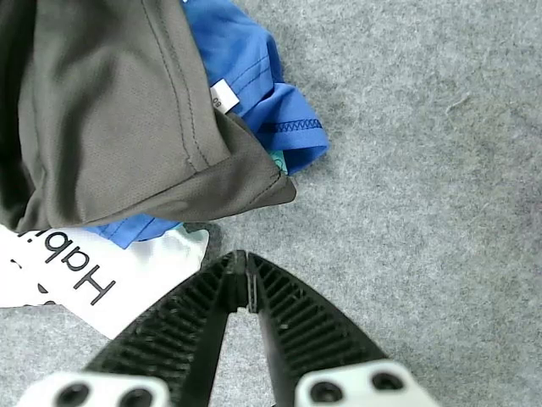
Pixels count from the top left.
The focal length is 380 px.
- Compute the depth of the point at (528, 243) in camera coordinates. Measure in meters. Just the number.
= 0.259
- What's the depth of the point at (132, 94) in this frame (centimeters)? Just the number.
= 18.0
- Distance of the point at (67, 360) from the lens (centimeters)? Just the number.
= 29.5
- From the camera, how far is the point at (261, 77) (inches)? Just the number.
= 8.0
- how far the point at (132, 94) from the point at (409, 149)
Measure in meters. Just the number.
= 0.176
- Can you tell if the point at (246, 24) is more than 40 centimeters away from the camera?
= No.
